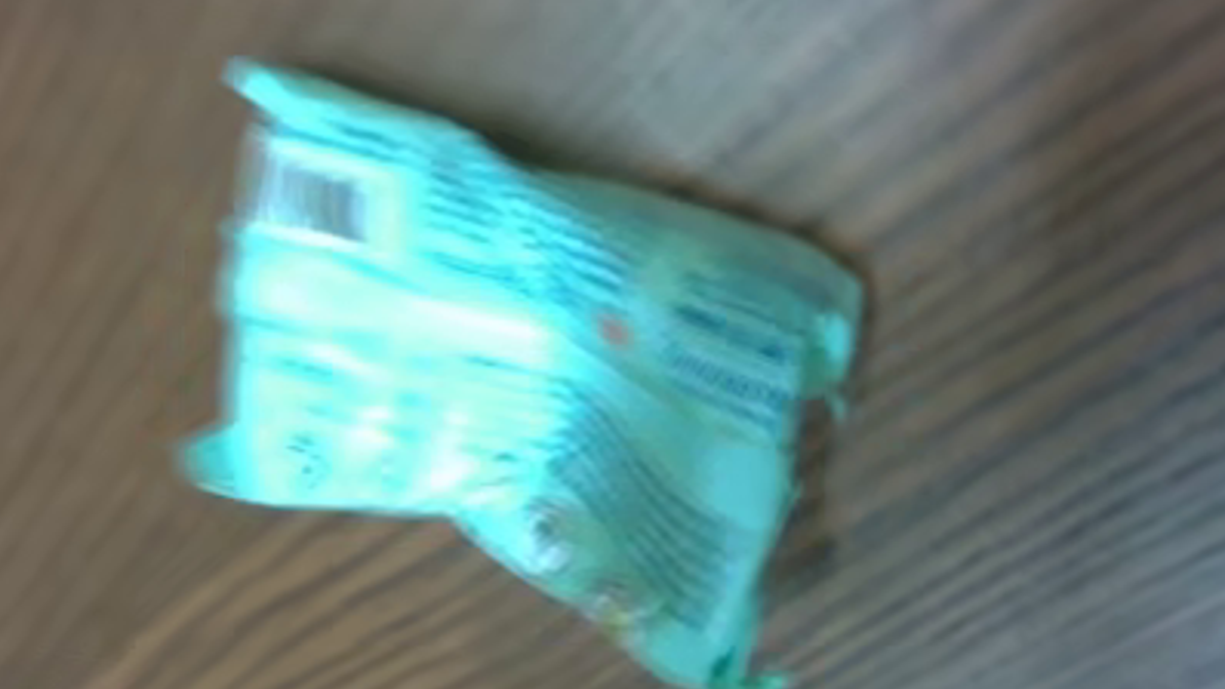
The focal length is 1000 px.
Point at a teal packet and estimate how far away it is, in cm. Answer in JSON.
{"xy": [540, 349], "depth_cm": 15.2}
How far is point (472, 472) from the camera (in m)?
0.17
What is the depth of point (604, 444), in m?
0.15
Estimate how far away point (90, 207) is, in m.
0.21
